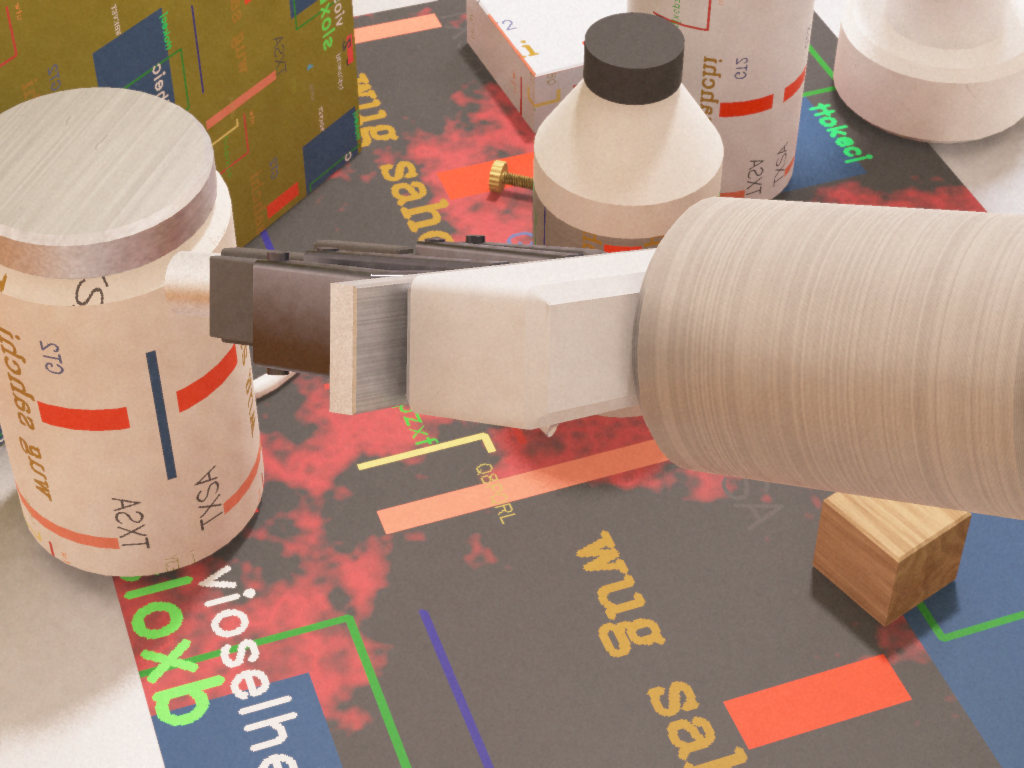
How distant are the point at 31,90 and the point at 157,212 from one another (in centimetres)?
9.7

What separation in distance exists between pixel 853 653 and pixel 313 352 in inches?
10.23

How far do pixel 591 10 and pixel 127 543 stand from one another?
12.36 inches

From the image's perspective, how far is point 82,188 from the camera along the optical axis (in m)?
0.513

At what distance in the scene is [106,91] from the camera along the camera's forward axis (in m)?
0.545

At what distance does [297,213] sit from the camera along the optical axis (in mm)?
721

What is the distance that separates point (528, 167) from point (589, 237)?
15.4 centimetres

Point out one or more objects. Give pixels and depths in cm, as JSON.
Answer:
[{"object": "jar", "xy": [106, 341], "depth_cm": 51.9}]

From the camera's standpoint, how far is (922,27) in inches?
28.99

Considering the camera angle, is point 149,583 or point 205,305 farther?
point 149,583

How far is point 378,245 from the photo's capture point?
0.425m

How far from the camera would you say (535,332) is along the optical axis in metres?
0.324

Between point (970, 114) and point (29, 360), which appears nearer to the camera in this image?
point (29, 360)

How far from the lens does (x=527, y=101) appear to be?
754 millimetres

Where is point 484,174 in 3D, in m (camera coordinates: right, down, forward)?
(-0.011, -0.080, 0.739)

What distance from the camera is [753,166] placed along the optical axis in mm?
701

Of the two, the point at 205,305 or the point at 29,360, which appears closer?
the point at 205,305

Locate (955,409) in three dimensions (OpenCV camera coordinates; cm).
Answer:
(7.1, 0.4, 31.0)
